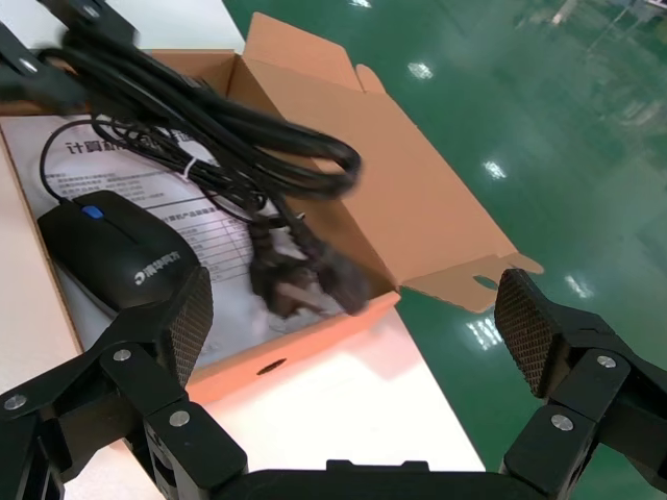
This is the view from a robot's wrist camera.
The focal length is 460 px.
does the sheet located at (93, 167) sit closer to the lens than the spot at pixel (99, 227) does No.
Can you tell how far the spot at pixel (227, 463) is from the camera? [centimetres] 7 centimetres.
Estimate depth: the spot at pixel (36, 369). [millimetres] 228 millimetres.
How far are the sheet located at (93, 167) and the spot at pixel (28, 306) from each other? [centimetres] 11 centimetres.
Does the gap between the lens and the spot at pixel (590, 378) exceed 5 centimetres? Yes.
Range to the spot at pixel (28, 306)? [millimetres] 244 millimetres.
